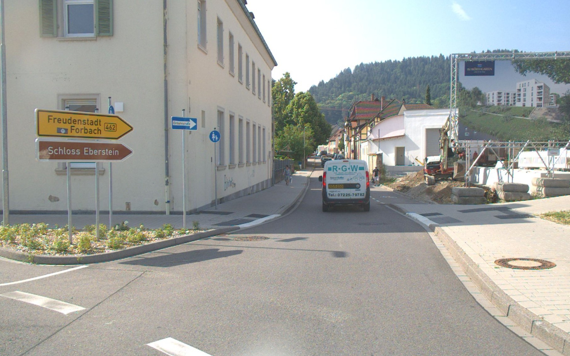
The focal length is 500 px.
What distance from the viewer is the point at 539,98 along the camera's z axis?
19.7m

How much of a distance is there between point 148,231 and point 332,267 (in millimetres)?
5766

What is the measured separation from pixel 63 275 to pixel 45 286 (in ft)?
2.05

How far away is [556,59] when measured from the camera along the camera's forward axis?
19.5 metres

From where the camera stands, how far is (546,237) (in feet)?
29.8

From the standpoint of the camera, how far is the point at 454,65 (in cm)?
2004

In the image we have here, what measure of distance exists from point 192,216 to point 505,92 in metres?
13.2

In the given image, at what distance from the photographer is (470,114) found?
776 inches

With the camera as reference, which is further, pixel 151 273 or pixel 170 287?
pixel 151 273

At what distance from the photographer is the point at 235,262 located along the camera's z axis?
8.27 metres

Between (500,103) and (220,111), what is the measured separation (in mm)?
11300

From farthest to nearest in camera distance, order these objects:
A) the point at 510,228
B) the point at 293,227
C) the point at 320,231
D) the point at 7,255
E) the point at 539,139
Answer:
the point at 539,139, the point at 293,227, the point at 320,231, the point at 510,228, the point at 7,255

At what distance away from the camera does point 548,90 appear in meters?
19.6

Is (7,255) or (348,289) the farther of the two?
(7,255)

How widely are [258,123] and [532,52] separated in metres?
16.8

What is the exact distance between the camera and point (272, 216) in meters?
16.1

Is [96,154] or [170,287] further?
[96,154]

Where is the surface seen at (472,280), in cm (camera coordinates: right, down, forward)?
(251, 131, 671)

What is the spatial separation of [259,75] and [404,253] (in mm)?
25781

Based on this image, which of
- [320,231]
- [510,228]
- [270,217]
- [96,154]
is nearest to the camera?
[96,154]

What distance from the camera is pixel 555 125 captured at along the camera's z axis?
775 inches

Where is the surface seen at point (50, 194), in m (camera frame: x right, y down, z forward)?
(-7.62, 0.52, 16.33)

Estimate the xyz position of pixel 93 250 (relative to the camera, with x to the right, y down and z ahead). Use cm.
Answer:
(-353, 127, 926)
